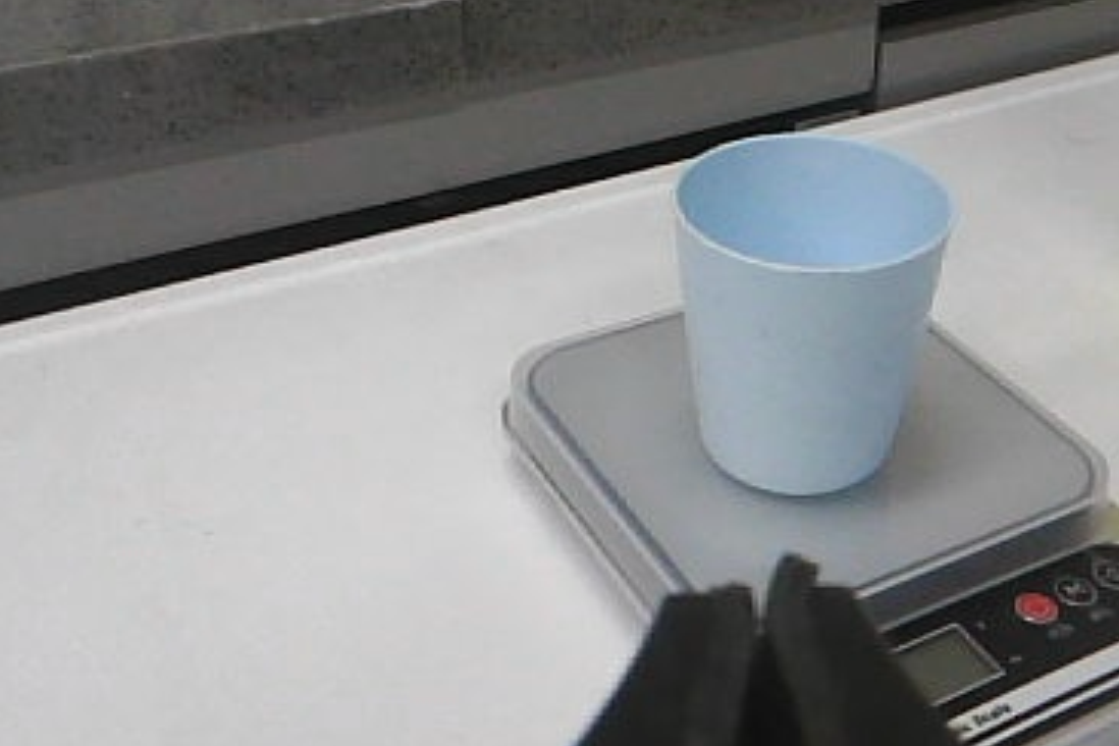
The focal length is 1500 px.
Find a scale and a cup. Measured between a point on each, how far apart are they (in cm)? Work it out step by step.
Scale: at (1062, 637), depth ≈ 40.9 cm
Cup: at (808, 233), depth ≈ 44.5 cm
Offset across the image ≈ 13.1 cm
Depth offset = 44.5 − 40.9 = 3.6 cm
Distance = √(offset across the image² + depth offset²) = √(13.1² + 3.6²) = 13.6 cm
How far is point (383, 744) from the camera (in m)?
0.394
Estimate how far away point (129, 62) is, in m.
0.524
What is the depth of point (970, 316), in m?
0.583
